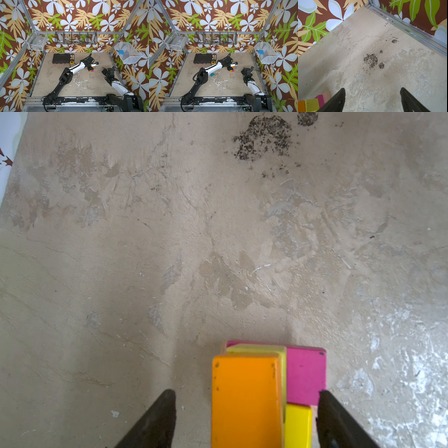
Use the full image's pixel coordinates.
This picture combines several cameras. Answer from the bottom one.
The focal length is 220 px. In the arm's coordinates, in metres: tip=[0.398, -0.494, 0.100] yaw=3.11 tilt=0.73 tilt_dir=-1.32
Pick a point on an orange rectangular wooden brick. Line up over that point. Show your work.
Orange rectangular wooden brick: at (246, 415)
Spot straight below the gripper: (244, 406)
Gap right in the picture ~ 0.002 m
Gap up in the picture ~ -0.002 m
Picture right, in the arm's axes = (cos(yaw), sin(yaw)) = (cos(3.11), sin(3.11)) = (-1.000, 0.032)
Picture up, in the arm's axes = (-sin(yaw), cos(yaw)) = (-0.032, -1.000)
Move = gap right * picture right + gap up * picture up = 0.002 * (-1.000, 0.032) + (-0.002) * (-0.032, -1.000) = (-0.002, 0.002) m
Target = tip + move = (0.398, -0.494) + (-0.002, 0.002) = (0.396, -0.492) m
Distance to move = sqrt((-0.002)**2 + 0.002**2) = 0.003 m
Lined up before the move (within 0.02 m)? 0.003 < 0.02, so yes
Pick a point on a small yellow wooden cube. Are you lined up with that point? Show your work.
Small yellow wooden cube: at (297, 435)
Spot straight below the gripper: (244, 406)
Gap right in the picture ~ 0.021 m
Gap up in the picture ~ -0.023 m
Picture right, in the arm's axes = (cos(yaw), sin(yaw)) = (cos(3.11), sin(3.11)) = (-1.000, 0.032)
Picture up, in the arm's axes = (-sin(yaw), cos(yaw)) = (-0.032, -1.000)
Move = gap right * picture right + gap up * picture up = 0.021 * (-1.000, 0.032) + (-0.023) * (-0.032, -1.000) = (-0.020, 0.024) m
Target = tip + move = (0.398, -0.494) + (-0.020, 0.024) = (0.378, -0.470) m
Distance to move = sqrt((-0.020)**2 + 0.024**2) = 0.031 m
Lined up (within 0.02 m)? 0.031 >= 0.02, so no
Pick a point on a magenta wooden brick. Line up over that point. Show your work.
Magenta wooden brick: at (306, 375)
Spot straight below the gripper: (244, 406)
Gap right in the picture ~ 0.028 m
Gap up in the picture ~ 0.007 m
Picture right, in the arm's axes = (cos(yaw), sin(yaw)) = (cos(3.11), sin(3.11)) = (-1.000, 0.032)
Picture up, in the arm's axes = (-sin(yaw), cos(yaw)) = (-0.032, -1.000)
Move = gap right * picture right + gap up * picture up = 0.028 * (-1.000, 0.032) + 0.007 * (-0.032, -1.000) = (-0.028, -0.006) m
Target = tip + move = (0.398, -0.494) + (-0.028, -0.006) = (0.370, -0.500) m
Distance to move = sqrt((-0.028)**2 + (-0.006)**2) = 0.029 m
Lined up before the move (within 0.02 m)? 0.029 >= 0.02, so no
